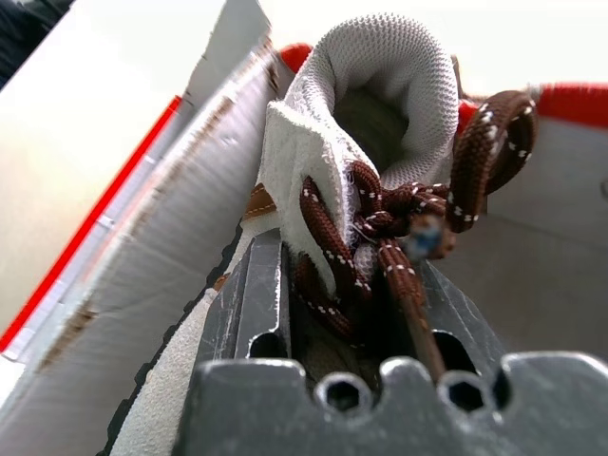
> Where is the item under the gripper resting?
It is inside a white box with red edging.
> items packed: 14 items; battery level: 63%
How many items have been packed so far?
14 items
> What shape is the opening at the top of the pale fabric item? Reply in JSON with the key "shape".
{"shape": "oval"}
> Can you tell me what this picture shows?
A dark gripper is reaching over a whitish shoe with brown speckled laces, which sits in a white box with red edges.
> is the camera less than 0.04 m away from the whitish shoe at pixel (379, 85)
No.
